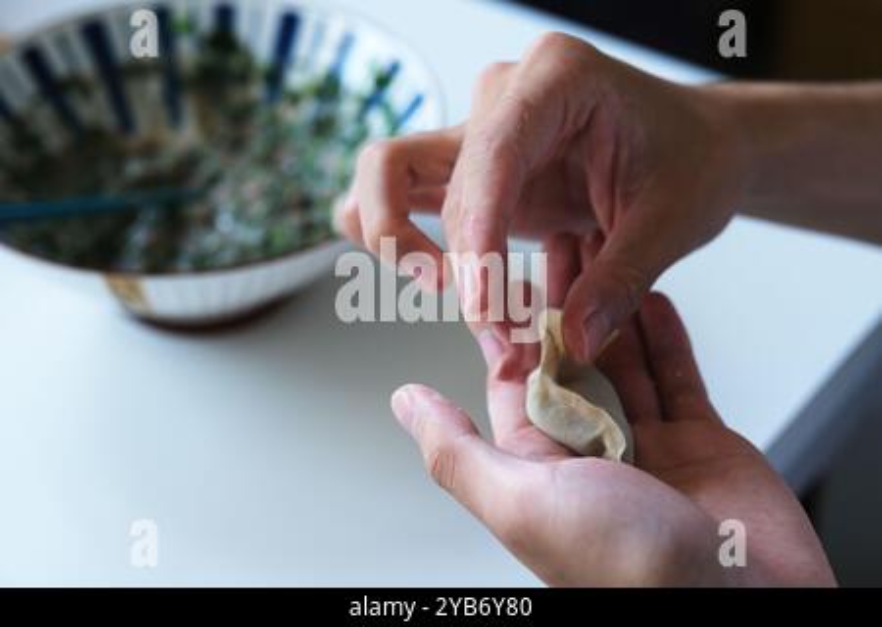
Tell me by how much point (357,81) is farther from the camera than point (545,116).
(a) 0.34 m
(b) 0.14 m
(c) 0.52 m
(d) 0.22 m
d
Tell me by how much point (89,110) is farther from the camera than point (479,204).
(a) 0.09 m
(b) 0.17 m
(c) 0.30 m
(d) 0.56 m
c
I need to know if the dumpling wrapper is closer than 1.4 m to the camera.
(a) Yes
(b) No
a
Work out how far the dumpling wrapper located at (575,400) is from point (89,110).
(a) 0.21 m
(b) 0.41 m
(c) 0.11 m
b
